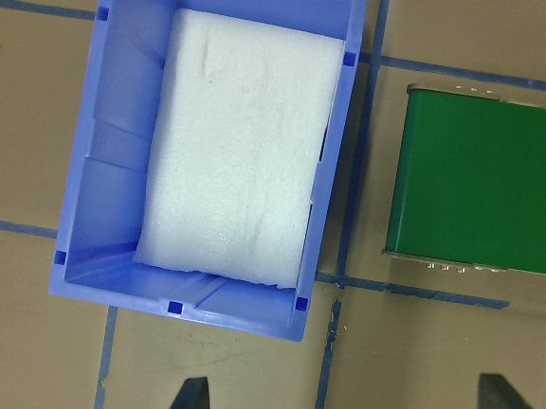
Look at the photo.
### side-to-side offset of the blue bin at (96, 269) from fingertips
19.3 centimeters to the left

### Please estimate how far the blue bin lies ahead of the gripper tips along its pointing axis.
21.8 centimeters

